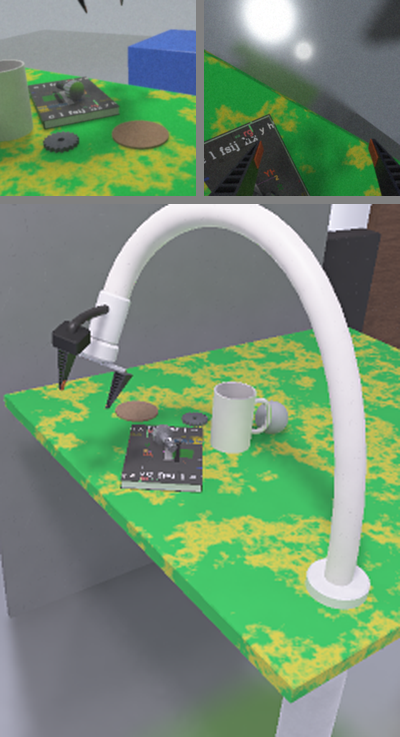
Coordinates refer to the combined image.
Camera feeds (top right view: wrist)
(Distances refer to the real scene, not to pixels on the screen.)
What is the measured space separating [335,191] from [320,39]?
846mm

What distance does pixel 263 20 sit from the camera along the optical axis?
3.111 ft

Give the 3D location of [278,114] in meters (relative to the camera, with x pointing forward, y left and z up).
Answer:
(0.294, 0.039, -0.028)

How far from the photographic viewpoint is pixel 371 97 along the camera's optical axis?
110.4 cm

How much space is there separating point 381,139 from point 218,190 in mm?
834

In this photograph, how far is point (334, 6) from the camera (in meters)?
0.964

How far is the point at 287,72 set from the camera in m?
1.020

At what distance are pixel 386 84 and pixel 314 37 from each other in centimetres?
57.1

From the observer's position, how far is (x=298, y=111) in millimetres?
296

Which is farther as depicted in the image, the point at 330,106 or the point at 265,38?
the point at 330,106

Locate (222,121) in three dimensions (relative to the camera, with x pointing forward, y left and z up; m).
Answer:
(0.288, 0.129, -0.039)

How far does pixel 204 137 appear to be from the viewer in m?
0.290

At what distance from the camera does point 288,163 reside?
297 mm

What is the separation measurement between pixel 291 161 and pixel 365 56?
934 mm

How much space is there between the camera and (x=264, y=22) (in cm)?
95.0
